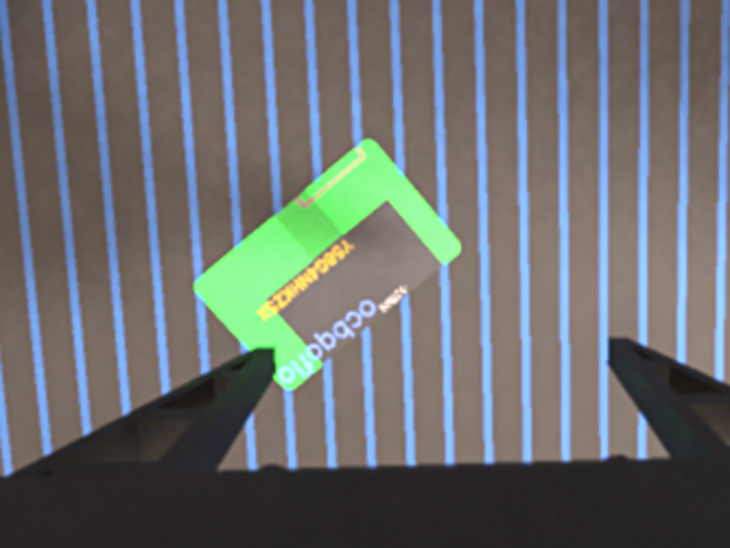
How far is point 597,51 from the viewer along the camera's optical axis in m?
0.17

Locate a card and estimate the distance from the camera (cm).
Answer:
[328, 263], 19.9 cm

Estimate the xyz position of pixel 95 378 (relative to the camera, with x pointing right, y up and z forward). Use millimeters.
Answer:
(-97, -36, 222)

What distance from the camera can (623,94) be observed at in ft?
0.56

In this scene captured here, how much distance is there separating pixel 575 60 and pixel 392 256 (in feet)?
0.33

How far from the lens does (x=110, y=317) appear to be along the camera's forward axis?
0.707 feet

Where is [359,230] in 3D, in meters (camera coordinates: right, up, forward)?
(0.000, 0.017, 0.194)

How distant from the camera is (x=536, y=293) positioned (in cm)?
19.3

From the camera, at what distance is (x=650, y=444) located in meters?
0.20

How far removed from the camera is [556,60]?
0.17 metres

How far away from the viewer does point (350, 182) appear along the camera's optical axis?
0.624ft

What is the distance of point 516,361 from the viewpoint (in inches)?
7.90
